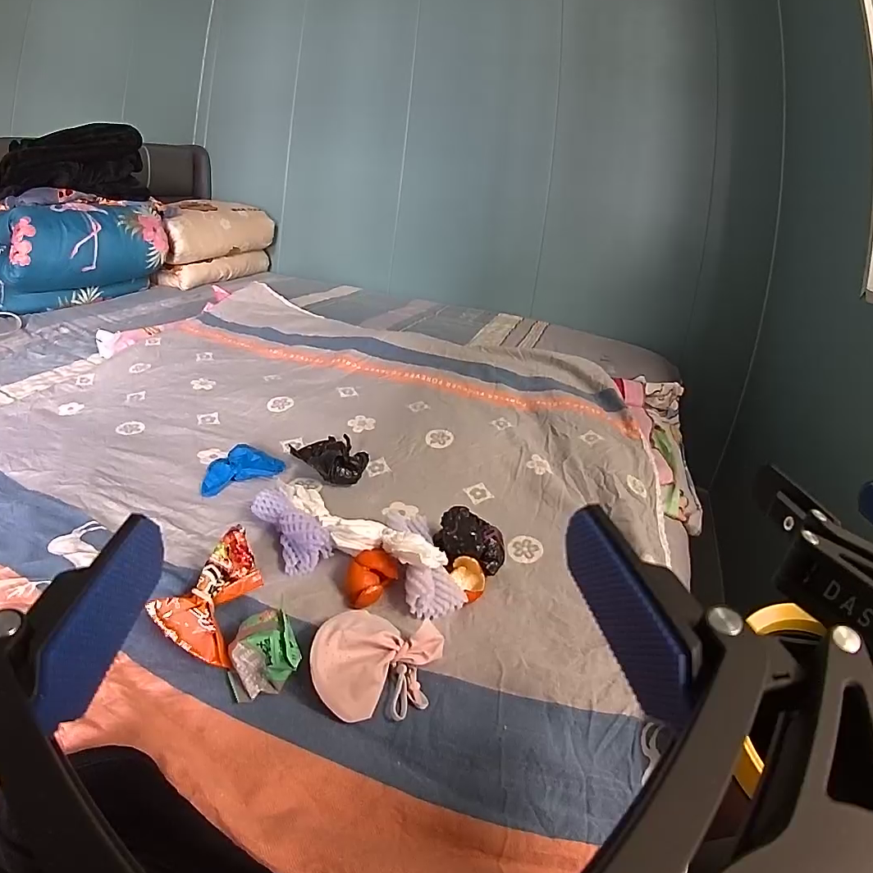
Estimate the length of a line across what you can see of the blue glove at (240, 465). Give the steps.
Physical span ~ 9.8 cm
Edge pixels: (203, 477), (271, 455)
Span in pixels = sqrt((271 - 203)**2 + (477 - 455)**2) = 71 px
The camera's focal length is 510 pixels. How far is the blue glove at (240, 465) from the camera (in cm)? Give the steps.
Distance from the camera = focal length * physical span / span in pixels = 510 * 9.8 / 71 = 70.4 cm
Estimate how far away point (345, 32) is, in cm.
189.3
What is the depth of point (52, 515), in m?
0.499
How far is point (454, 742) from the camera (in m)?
0.303
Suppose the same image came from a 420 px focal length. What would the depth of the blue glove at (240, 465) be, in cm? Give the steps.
Distance from the camera = focal length * physical span / span in pixels = 420 * 9.8 / 71 = 58.0 cm
